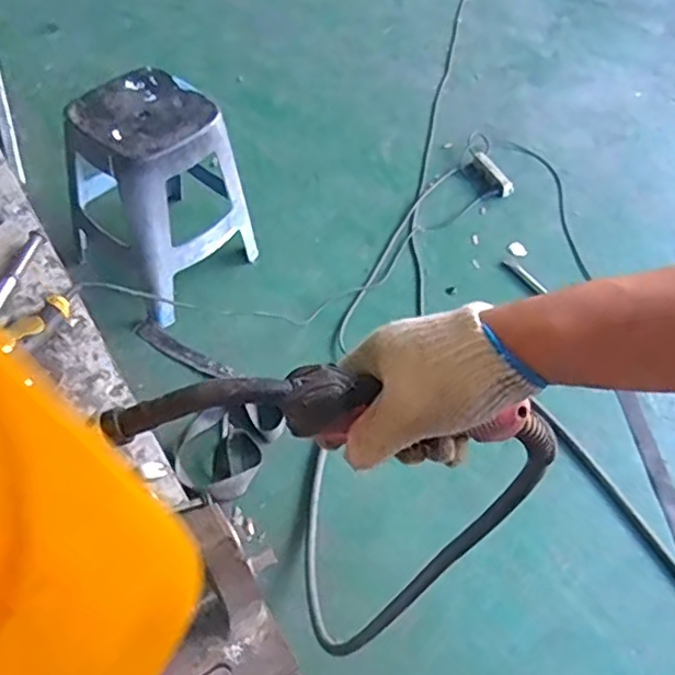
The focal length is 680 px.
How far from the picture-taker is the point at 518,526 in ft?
4.817

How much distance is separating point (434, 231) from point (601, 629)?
1.119 m

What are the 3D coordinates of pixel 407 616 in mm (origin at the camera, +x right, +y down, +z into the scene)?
(140, 563, 1370)

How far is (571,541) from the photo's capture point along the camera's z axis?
1.456 metres

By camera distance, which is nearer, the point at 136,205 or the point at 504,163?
the point at 136,205

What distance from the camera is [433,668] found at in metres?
1.328

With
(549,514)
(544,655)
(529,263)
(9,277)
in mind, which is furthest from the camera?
(529,263)

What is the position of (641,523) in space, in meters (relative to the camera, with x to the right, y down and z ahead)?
(0.674, 0.412, 1.504)

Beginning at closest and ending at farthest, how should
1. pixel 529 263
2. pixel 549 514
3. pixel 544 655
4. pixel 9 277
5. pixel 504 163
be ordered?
pixel 9 277 < pixel 544 655 < pixel 549 514 < pixel 529 263 < pixel 504 163

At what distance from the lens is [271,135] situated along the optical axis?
2.184 m

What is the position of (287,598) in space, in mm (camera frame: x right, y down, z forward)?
(-101, 527, 1369)

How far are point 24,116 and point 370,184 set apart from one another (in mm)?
1129

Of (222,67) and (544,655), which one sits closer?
(544,655)

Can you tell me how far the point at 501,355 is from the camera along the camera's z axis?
38.7cm

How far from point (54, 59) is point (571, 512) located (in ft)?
7.267

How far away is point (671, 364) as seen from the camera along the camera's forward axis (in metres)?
0.392

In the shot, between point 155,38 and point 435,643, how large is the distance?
2255 millimetres

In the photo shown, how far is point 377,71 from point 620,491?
1593 millimetres

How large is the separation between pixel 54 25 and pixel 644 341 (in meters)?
2.720

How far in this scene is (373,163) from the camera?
2.204m

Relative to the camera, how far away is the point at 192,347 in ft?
5.533

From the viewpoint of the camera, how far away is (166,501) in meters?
0.896

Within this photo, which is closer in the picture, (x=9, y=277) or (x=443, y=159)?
(x=9, y=277)
